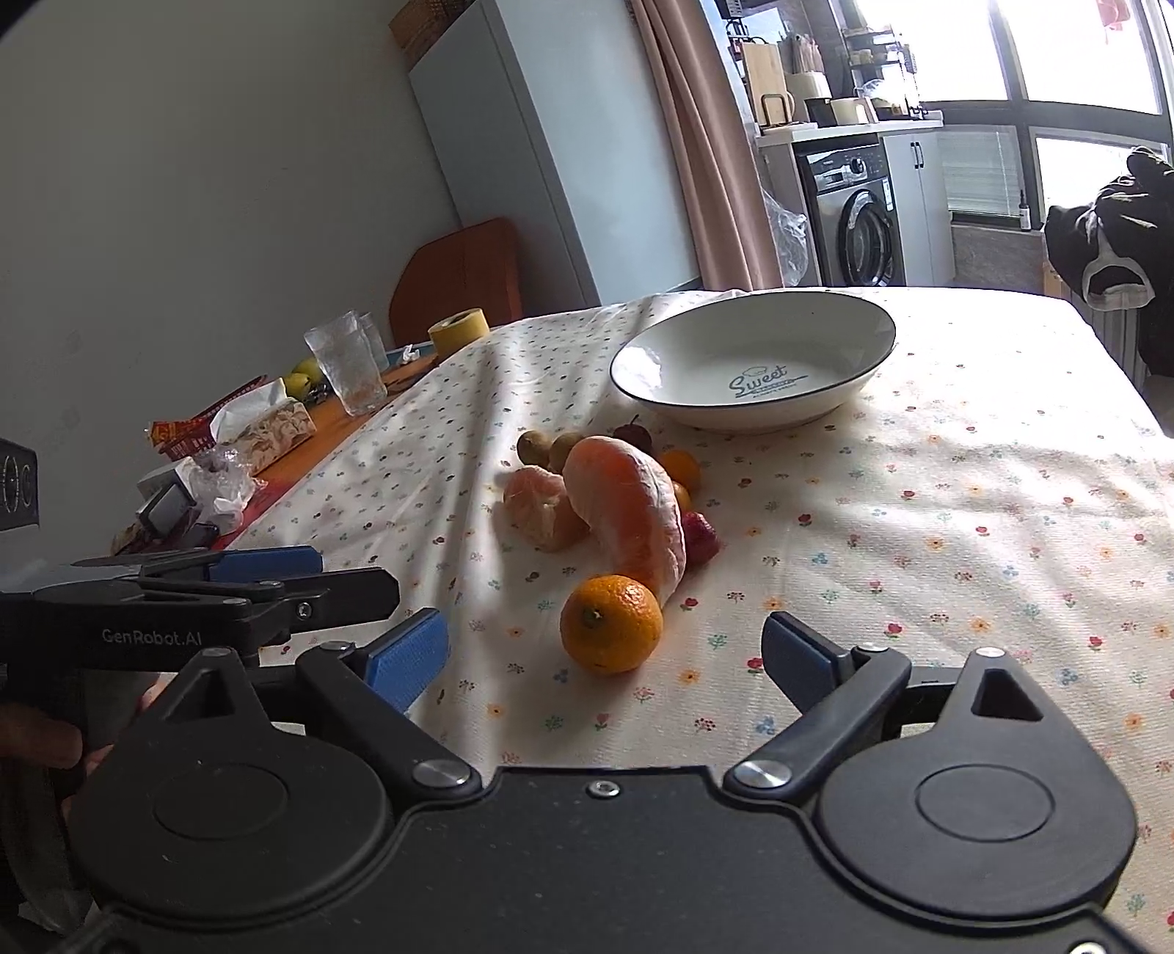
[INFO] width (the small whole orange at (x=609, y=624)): 39 mm
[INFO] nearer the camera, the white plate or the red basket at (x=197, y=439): The white plate
